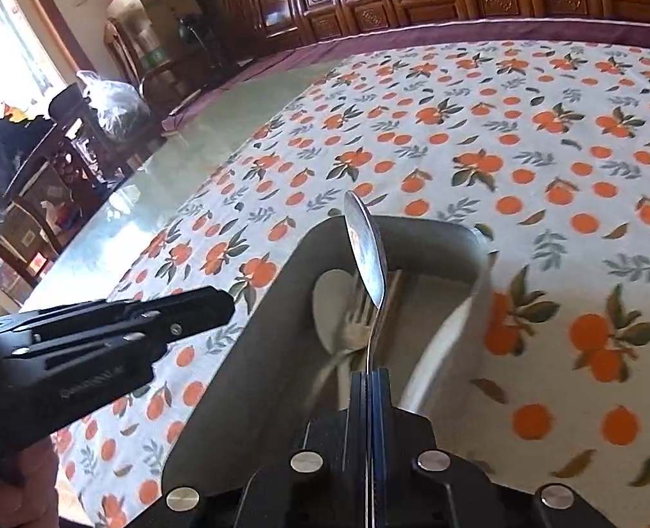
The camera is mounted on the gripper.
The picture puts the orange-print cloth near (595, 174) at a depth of 0.264m.
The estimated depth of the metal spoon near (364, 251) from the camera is 0.153m.
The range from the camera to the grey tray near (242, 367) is 0.227m.
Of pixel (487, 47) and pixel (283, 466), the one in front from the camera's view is pixel (283, 466).
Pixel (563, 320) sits 0.201m from the camera.
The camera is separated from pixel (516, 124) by 0.351m.
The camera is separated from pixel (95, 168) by 1.416m.
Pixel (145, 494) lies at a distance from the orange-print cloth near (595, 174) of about 0.436m.
